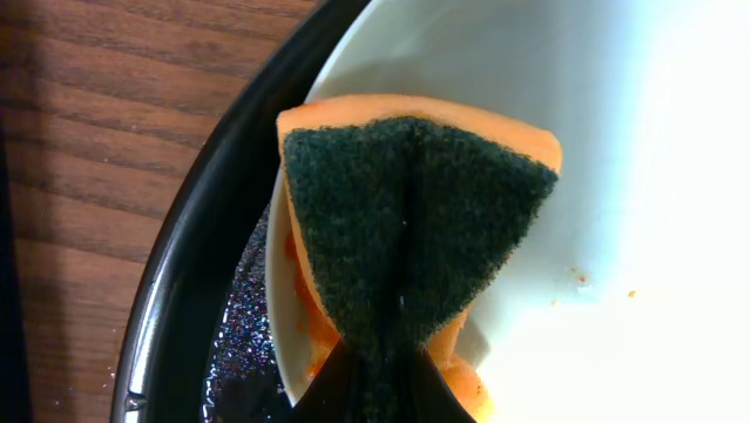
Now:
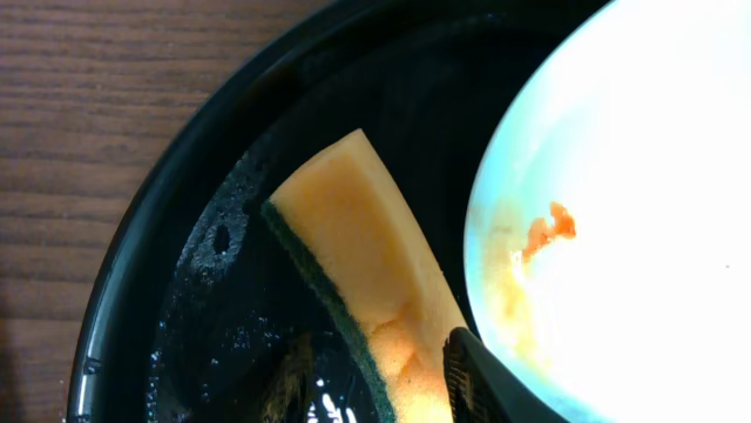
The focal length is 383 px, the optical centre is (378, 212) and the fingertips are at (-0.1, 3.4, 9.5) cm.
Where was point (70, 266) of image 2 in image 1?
[135, 194]
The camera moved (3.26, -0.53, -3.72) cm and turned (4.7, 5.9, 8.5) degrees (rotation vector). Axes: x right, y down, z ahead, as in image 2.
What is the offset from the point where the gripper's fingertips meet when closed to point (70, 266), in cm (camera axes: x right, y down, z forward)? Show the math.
Match in image 1: (135, 194)
Lens distortion: small
Without the rotation = (135, 194) rotated by (-4.7, -5.9, -8.5) degrees = (77, 267)
Parallax in x = 77 - 70 = 7 px, too small to triangulate
Estimated depth: about 14.0 cm
Right of the camera = (x - centre x) * depth / focal length = (70 - 378) * 14.0 / 383 = -11.3 cm
Down from the camera = (y - centre y) * depth / focal length = (266 - 212) * 14.0 / 383 = 2.0 cm
From the fingertips = (right, down, depth) - fingertips = (-11.3, 2.0, 14.0) - (-0.1, 3.4, 9.5) = (-11.2, -1.4, 4.5) cm
Between the fingers? no
